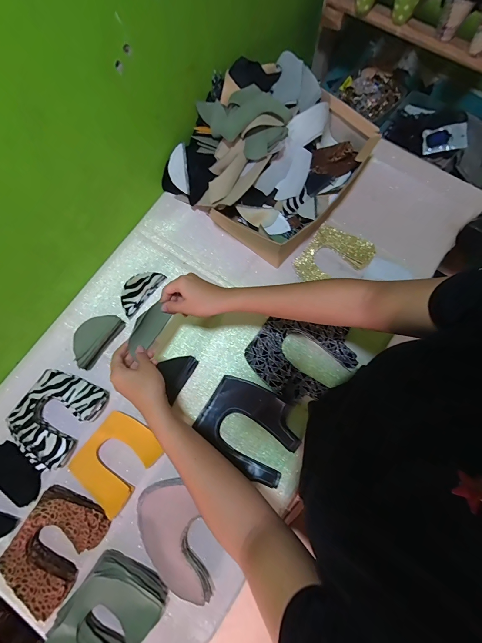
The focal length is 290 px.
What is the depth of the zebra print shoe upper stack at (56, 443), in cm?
54.9
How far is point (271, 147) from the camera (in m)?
0.549
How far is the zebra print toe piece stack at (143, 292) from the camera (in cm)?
62.2
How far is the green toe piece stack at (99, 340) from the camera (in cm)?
58.7
